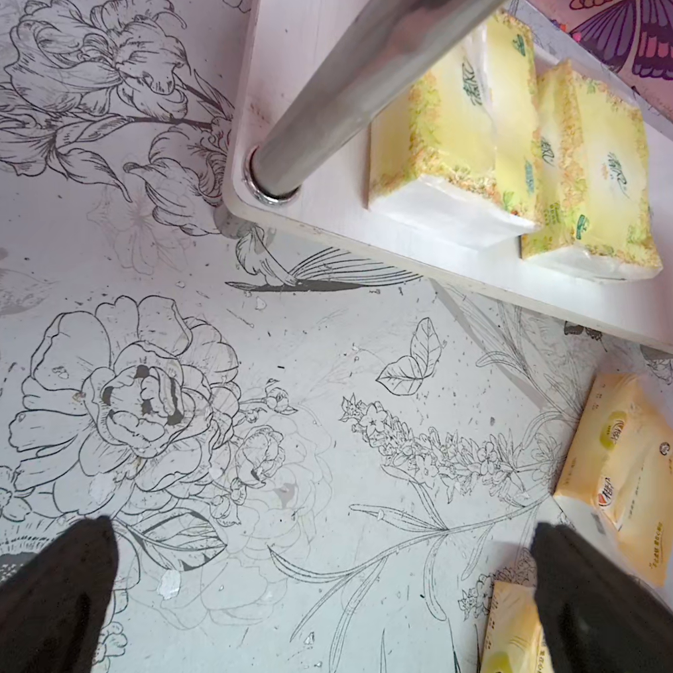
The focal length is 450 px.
**Need the left-right offset of the pale yellow tissue pack near (591, 240) wrt the fingertips.**
0.165 m right

**gripper pushed 0.08 m where it points... still short of the pale yellow tissue pack near (591, 240)? Return a boolean.**
True

